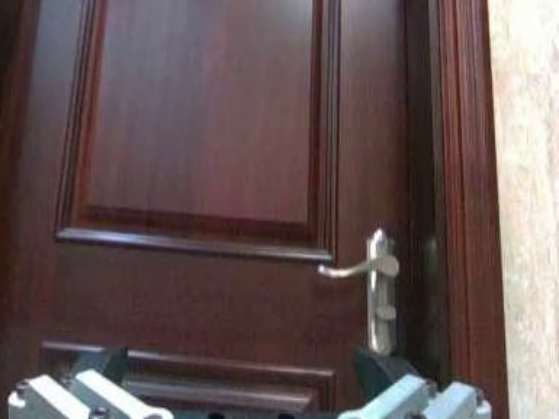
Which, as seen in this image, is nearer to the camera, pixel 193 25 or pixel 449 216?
pixel 449 216

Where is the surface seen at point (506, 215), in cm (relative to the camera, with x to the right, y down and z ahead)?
(29.5, 0.5, 66.5)

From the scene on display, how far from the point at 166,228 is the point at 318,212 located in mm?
236

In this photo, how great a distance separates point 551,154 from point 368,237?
25.3cm

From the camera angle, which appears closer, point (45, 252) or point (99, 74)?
point (45, 252)

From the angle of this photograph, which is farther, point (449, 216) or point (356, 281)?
point (356, 281)

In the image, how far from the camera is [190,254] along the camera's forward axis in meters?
0.709

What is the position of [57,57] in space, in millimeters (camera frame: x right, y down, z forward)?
(-372, -192, 746)

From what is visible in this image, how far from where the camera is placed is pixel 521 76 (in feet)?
2.317

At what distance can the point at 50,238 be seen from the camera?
0.689 meters

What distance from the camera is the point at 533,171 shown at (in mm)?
679

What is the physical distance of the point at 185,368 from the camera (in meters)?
0.676

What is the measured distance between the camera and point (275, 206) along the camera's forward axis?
73.8 centimetres

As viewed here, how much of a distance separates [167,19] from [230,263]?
33.2 centimetres

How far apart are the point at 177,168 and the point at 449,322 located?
1.369ft

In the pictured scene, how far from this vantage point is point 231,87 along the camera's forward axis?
2.525 feet

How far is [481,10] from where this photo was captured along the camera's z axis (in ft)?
2.308

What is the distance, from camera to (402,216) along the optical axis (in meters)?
0.747

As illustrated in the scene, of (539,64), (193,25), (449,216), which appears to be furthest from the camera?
(193,25)

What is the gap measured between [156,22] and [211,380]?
45.0 centimetres

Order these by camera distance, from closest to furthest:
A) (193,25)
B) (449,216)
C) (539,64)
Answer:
(449,216), (539,64), (193,25)

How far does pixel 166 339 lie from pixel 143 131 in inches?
9.92

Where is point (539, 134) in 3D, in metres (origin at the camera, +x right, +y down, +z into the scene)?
(0.350, -0.078, 0.691)
